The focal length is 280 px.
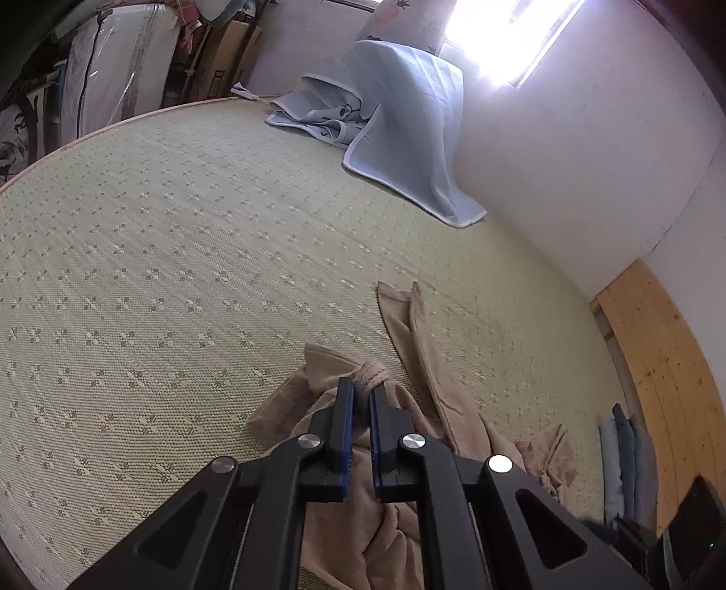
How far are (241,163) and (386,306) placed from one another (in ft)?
1.202

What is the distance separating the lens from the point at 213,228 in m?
0.302

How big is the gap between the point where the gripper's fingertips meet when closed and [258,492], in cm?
7.7

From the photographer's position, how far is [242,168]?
0.411 meters

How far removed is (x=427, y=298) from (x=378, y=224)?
6.71 inches

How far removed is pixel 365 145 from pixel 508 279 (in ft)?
1.731

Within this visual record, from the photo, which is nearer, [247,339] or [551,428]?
[247,339]

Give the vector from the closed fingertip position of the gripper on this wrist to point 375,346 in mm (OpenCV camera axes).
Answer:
(19, 3, 172)

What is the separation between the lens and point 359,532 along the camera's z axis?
0.449ft

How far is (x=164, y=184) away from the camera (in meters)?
0.303

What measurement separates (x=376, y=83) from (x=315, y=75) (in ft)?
0.654

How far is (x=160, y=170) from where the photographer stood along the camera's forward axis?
1.027 feet

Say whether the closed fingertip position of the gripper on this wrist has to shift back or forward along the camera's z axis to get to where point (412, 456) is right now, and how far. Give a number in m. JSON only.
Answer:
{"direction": "back", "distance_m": 0.060}

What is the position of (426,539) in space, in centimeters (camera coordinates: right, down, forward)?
(1.5, 4.8, 4.3)

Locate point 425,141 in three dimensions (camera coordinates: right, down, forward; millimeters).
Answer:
(190, -480, 664)

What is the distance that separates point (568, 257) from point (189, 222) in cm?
154.6

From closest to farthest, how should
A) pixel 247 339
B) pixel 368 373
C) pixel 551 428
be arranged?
1. pixel 368 373
2. pixel 247 339
3. pixel 551 428

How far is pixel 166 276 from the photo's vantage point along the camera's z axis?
234 mm

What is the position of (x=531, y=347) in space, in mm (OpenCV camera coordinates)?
(345, 71, 476)

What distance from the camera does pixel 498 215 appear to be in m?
1.095

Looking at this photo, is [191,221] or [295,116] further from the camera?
[295,116]

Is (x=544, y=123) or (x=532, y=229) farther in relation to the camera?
(x=532, y=229)

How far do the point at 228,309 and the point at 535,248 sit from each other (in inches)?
51.34

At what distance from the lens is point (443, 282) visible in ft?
1.481

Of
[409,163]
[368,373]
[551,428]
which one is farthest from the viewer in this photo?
[409,163]

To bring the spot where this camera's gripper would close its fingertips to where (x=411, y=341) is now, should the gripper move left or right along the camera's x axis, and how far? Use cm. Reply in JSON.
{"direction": "right", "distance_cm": 6.3}

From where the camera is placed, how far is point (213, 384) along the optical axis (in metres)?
0.202
